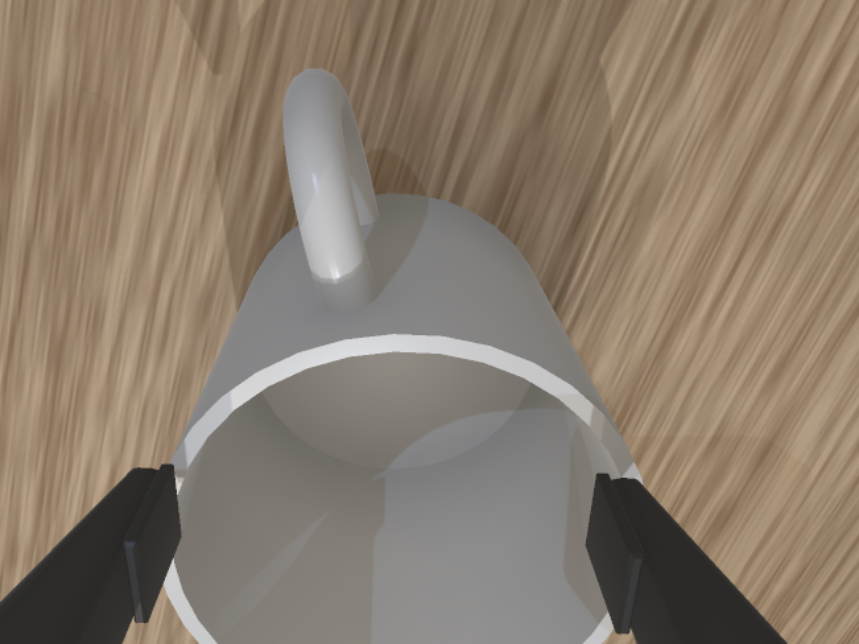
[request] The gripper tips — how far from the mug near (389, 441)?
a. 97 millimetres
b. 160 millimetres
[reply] a
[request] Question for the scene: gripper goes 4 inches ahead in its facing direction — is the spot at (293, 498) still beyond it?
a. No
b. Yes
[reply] a
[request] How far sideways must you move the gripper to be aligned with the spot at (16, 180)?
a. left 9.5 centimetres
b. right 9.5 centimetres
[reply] a
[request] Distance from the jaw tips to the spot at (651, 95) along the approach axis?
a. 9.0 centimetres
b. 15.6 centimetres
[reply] a
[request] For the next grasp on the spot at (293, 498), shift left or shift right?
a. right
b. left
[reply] b
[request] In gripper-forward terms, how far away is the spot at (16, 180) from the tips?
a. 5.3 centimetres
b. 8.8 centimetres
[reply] b
